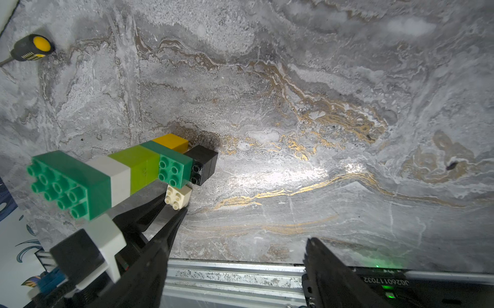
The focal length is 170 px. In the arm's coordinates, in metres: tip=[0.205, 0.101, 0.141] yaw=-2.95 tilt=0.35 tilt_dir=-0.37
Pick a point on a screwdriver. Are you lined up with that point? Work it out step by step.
Screwdriver: at (36, 47)
Spot straight below the gripper: (272, 164)
Offset right in the image ≈ -0.358 m
Offset up in the image ≈ 0.141 m
Image right, in the arm's axes = (cos(yaw), sin(yaw)) = (cos(-2.95), sin(-2.95)) = (-0.982, -0.190)
Image up, in the arm's axes = (-sin(yaw), cos(yaw)) = (0.190, -0.982)
Move = offset right × image right + offset up × image up = -0.358 × (-0.982, -0.190) + 0.141 × (0.190, -0.982) = (0.378, -0.070) m
New position = tip + move = (0.205, 0.101) + (0.378, -0.070) = (0.583, 0.031) m
Distance to move = √(0.378² + (-0.070)²) = 0.384 m
Lined up (within 0.02 m)? 0.384 ≥ 0.02, so no
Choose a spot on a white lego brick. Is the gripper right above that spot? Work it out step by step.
White lego brick: at (103, 164)
Spot straight below the gripper: (272, 164)
Offset right in the image ≈ -0.143 m
Offset up in the image ≈ 0.018 m
Image right, in the arm's axes = (cos(yaw), sin(yaw)) = (cos(-2.95), sin(-2.95)) = (-0.982, -0.190)
Image up, in the arm's axes = (-sin(yaw), cos(yaw)) = (0.190, -0.982)
Move = offset right × image right + offset up × image up = -0.143 × (-0.982, -0.190) + 0.018 × (0.190, -0.982) = (0.144, 0.009) m
New position = tip + move = (0.205, 0.101) + (0.144, 0.009) = (0.349, 0.110) m
Distance to move = √(0.144² + 0.009²) = 0.144 m
Lined up (within 0.02 m)? 0.144 ≥ 0.02, so no
